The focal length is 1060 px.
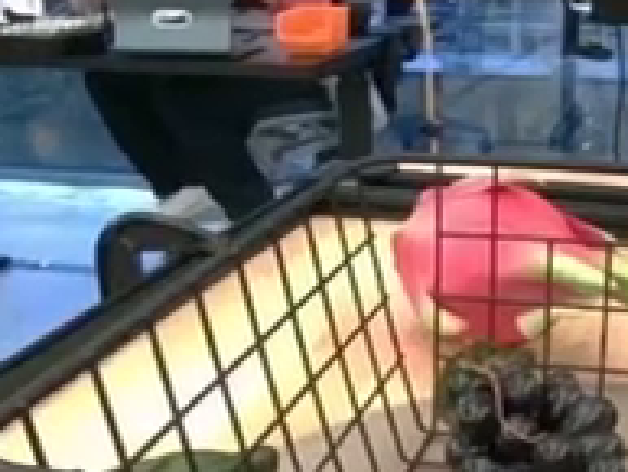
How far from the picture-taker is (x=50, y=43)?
2.586 meters

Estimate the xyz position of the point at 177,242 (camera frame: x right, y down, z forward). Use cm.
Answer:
(-8.3, 0.6, 70.5)

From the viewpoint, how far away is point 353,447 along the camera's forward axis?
0.470 metres

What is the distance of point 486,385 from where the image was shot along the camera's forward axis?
0.425m

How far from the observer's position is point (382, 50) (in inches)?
105.05

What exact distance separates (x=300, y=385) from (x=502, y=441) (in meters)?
0.161

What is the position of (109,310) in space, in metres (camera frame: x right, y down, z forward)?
(-0.108, 0.043, 0.602)

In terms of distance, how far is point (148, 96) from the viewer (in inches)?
115.21

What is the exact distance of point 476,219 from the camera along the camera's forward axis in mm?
531

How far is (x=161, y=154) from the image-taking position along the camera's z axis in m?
2.976

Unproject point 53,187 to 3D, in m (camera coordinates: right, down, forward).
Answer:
(-0.936, -0.163, 4.211)

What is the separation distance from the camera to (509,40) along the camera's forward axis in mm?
3180

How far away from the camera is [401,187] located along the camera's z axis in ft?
2.734

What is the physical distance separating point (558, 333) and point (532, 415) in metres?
0.174
